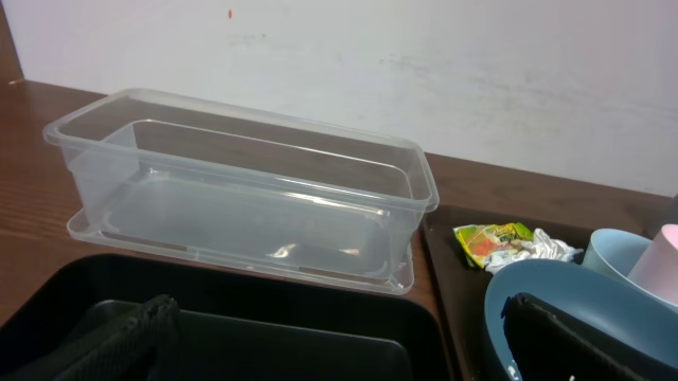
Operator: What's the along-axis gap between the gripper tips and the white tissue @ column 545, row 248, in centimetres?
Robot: That'd be 24.4 centimetres.
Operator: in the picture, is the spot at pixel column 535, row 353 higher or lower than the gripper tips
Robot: In the picture, the spot at pixel column 535, row 353 appears lower than the gripper tips.
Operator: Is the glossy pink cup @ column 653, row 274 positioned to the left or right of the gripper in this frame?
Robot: The answer is right.
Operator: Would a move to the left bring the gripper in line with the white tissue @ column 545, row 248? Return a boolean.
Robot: false
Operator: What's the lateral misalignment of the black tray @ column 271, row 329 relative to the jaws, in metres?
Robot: Roughly 0.054 metres to the left.
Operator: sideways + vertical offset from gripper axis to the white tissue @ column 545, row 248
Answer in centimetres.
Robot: The in-plane displacement from the gripper axis to the white tissue @ column 545, row 248 amounts to 22.6 centimetres to the right and 15.2 centimetres down.
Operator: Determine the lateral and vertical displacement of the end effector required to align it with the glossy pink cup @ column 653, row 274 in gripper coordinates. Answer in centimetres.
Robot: It's 29.8 centimetres to the right and 14.3 centimetres down.
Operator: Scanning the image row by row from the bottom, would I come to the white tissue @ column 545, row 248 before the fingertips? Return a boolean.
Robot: False.
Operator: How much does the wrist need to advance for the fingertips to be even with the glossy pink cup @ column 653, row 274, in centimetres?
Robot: The glossy pink cup @ column 653, row 274: 18.8 centimetres.
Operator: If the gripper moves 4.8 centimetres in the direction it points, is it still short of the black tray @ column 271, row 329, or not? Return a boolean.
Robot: true
